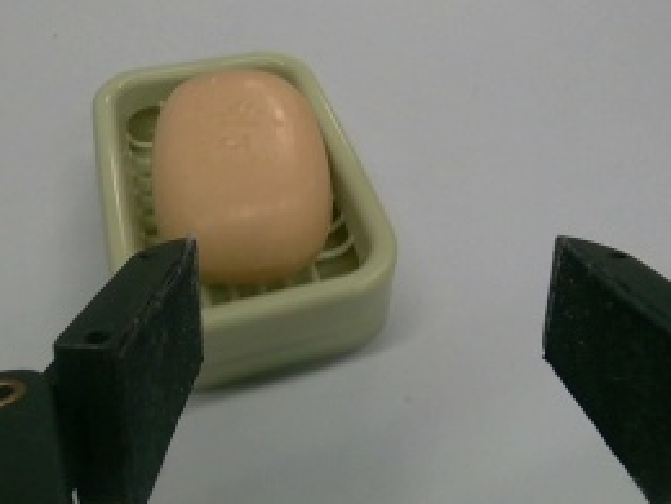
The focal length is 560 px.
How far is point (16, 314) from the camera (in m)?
0.183
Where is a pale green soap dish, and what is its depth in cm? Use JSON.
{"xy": [378, 272], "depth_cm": 16.1}
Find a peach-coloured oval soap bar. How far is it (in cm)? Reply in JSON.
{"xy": [241, 171], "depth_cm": 16.8}
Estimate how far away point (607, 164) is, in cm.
24.2
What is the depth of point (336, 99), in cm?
26.1
